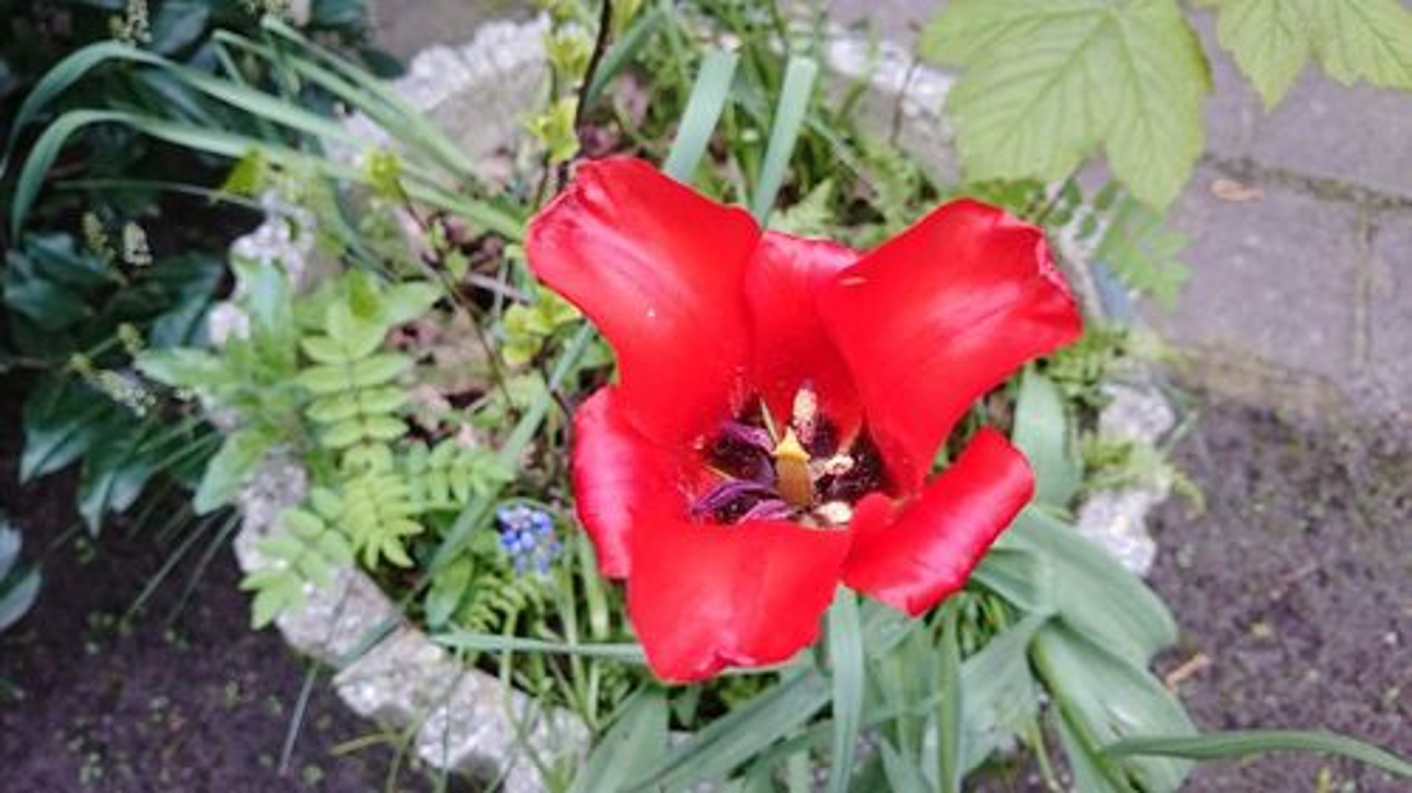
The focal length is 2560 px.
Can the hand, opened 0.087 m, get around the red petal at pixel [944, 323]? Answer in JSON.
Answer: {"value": true}
